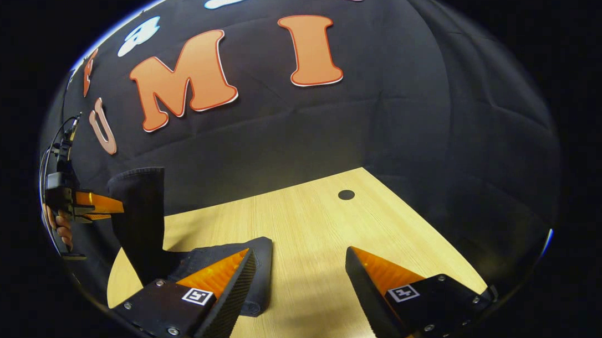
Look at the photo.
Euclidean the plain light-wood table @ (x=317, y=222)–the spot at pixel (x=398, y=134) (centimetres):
49.9
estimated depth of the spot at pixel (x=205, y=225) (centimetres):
56.2
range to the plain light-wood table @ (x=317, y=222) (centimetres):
49.2
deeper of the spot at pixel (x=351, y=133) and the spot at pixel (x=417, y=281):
spot at pixel (x=351, y=133)
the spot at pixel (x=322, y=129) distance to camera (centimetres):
59.2
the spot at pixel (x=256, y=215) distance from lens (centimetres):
57.3
